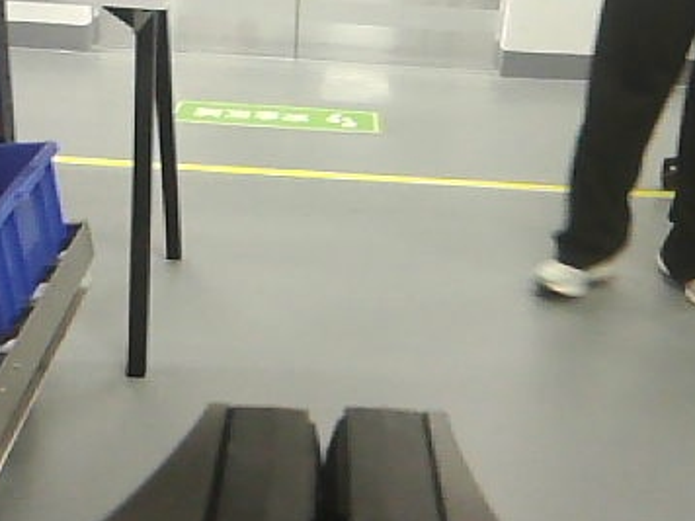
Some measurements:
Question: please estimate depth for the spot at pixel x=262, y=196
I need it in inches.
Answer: It's roughly 107.6 inches from the lens.

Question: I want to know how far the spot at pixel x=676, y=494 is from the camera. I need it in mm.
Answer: Approximately 1622 millimeters.

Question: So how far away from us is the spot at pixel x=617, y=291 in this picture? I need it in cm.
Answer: Looks like 229.1 centimeters.

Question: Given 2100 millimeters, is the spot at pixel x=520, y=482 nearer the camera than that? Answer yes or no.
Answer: Yes

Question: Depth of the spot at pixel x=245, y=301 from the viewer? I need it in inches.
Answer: About 84.6 inches.

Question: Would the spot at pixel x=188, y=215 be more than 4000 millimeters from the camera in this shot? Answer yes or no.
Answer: No

